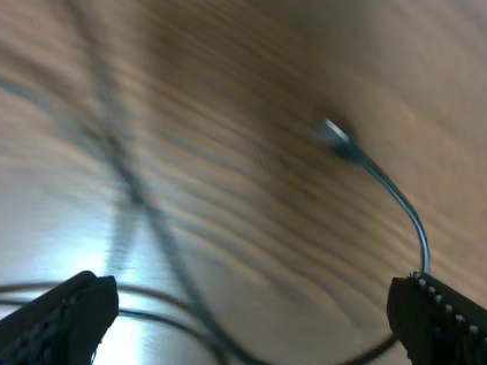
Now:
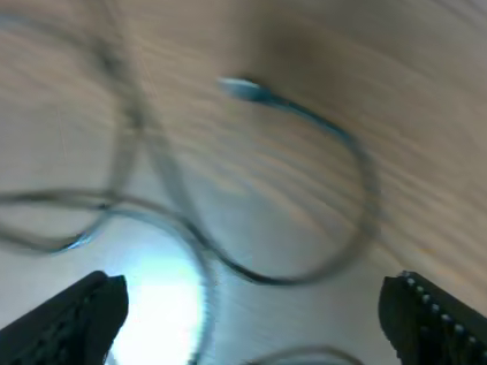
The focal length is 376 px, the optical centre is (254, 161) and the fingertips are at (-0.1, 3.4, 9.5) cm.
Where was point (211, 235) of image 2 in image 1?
[225, 329]
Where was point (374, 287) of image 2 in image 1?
out of view
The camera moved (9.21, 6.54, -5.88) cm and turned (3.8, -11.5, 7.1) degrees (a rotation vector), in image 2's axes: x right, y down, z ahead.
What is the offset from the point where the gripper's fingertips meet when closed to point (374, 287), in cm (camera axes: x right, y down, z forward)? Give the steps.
In image 1: out of view, so can't triangulate
Depth: about 28.0 cm
Right of the camera = (x - centre x) * depth / focal length = (374 - 254) * 28.0 / 376 = 8.9 cm
Down from the camera = (y - centre y) * depth / focal length = (287 - 161) * 28.0 / 376 = 9.4 cm
From the fingertips = (right, down, depth) - fingertips = (8.9, 9.4, 28.0) - (-0.1, 3.4, 9.5) = (9.0, 6.0, 18.5) cm
Between the fingers? no
